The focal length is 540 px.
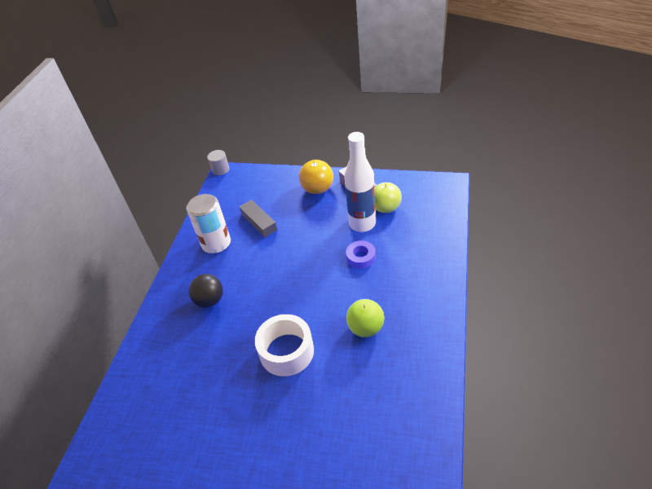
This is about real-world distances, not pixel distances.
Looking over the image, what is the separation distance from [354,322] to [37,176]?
32.64 inches

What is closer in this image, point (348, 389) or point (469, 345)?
point (348, 389)

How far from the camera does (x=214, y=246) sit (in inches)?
45.59

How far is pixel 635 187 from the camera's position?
2083 mm

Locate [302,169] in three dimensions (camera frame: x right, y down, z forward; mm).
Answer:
(-53, -172, 1240)

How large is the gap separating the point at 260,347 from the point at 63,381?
2.423 feet

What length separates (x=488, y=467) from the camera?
56.43 inches

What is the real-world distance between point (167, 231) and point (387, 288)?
4.445 ft

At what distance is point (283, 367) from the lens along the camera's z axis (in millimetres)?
935

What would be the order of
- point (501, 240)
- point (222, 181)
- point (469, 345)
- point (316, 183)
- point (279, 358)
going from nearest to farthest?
point (279, 358)
point (316, 183)
point (222, 181)
point (469, 345)
point (501, 240)

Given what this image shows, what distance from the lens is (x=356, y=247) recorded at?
1.13 meters

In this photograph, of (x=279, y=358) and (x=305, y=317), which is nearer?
(x=279, y=358)

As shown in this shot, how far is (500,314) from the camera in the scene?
1.75 meters

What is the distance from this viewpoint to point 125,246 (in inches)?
63.97

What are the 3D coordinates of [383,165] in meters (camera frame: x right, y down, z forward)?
(0.248, -0.343, 2.327)

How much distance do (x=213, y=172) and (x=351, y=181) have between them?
1.446 ft

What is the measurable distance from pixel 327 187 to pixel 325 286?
270 mm

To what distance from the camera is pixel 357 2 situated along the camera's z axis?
2399 millimetres

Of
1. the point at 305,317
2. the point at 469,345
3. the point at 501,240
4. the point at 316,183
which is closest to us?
the point at 305,317

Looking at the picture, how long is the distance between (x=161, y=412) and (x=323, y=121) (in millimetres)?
1899

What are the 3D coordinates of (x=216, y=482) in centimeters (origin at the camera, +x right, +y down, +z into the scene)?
(-17.1, 37.1, 84.2)

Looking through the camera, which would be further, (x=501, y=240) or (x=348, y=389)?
(x=501, y=240)

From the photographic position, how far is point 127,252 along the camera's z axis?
1.64 m
